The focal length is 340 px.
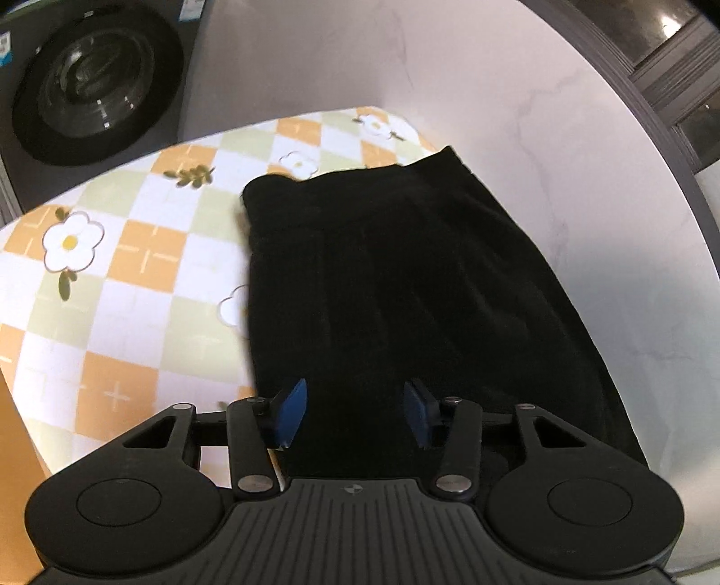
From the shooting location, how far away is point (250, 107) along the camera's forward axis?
661 mm

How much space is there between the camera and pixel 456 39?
355 millimetres

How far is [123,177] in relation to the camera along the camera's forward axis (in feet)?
0.768

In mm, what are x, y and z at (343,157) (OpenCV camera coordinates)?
(-21, -180, 391)

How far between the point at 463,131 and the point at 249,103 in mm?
512

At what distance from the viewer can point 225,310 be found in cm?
24.4

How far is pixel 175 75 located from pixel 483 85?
790 mm

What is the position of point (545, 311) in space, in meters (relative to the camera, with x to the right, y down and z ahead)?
(0.258, 0.012, 0.421)

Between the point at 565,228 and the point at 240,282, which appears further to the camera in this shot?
the point at 565,228

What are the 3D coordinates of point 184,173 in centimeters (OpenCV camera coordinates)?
(-16.8, -12.2, 27.2)

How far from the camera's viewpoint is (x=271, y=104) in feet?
2.043

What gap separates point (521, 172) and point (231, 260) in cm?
40.3

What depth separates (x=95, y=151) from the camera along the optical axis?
61.0cm

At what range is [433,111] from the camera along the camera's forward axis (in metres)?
0.449

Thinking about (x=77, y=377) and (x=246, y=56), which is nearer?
(x=77, y=377)

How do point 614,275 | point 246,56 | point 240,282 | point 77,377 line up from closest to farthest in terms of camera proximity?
point 77,377 → point 240,282 → point 614,275 → point 246,56

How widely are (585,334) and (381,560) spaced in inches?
20.62

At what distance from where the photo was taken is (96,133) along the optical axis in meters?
0.568

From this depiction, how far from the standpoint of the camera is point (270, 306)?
24.2cm

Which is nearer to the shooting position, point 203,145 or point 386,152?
point 203,145

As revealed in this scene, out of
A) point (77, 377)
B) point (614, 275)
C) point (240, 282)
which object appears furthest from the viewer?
point (614, 275)

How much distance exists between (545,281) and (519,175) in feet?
0.517

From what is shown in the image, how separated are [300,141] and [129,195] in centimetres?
21.2
